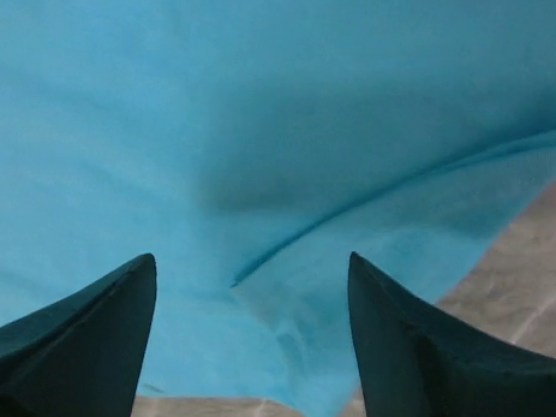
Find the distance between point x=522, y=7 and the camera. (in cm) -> 14 cm
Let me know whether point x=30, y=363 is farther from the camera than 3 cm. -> yep
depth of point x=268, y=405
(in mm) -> 233 mm
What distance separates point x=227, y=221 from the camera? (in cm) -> 18 cm
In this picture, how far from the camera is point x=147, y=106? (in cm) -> 16 cm
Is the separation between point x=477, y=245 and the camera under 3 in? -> nope
